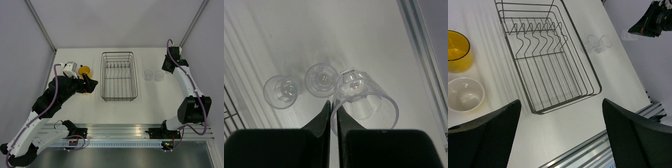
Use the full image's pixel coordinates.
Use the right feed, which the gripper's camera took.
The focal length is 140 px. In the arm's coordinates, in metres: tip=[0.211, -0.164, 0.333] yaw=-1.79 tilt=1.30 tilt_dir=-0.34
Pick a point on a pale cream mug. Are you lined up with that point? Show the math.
Pale cream mug: pixel (465, 93)
Where the gripper would land if lowered straight down: (517, 127)
Gap right in the picture ≈ -0.155 m
Gap up in the picture ≈ 0.084 m
Picture right, in the arm's axes = (cos(yaw), sin(yaw)) = (cos(-1.79), sin(-1.79)) = (-0.217, -0.976)
Picture up, in the arm's axes = (-sin(yaw), cos(yaw)) = (0.976, -0.217)
Move = gap right × picture right + gap up × picture up = -0.155 × (-0.217, -0.976) + 0.084 × (0.976, -0.217) = (0.116, 0.133) m
New position = tip + move = (0.211, -0.164) + (0.116, 0.133) = (0.327, -0.031) m
Distance to move = √(0.116² + 0.133²) = 0.176 m
Lined up (within 0.02 m)? 0.176 ≥ 0.02, so no
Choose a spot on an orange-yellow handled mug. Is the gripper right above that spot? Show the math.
Orange-yellow handled mug: pixel (457, 51)
Where the gripper would land if lowered straight down: (517, 127)
Gap right in the picture ≈ -0.204 m
Gap up in the picture ≈ 0.213 m
Picture right, in the arm's axes = (cos(yaw), sin(yaw)) = (cos(-1.79), sin(-1.79)) = (-0.217, -0.976)
Picture up, in the arm's axes = (-sin(yaw), cos(yaw)) = (0.976, -0.217)
Move = gap right × picture right + gap up × picture up = -0.204 × (-0.217, -0.976) + 0.213 × (0.976, -0.217) = (0.252, 0.153) m
New position = tip + move = (0.211, -0.164) + (0.252, 0.153) = (0.463, -0.011) m
Distance to move = √(0.252² + 0.153²) = 0.295 m
Lined up (within 0.02 m)? 0.295 ≥ 0.02, so no
